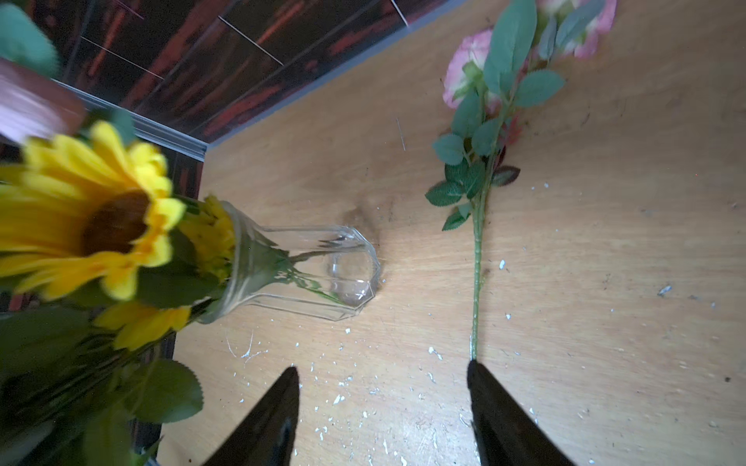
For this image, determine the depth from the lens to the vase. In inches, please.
Close to 9.3 inches.
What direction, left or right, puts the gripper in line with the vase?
The vase? left.
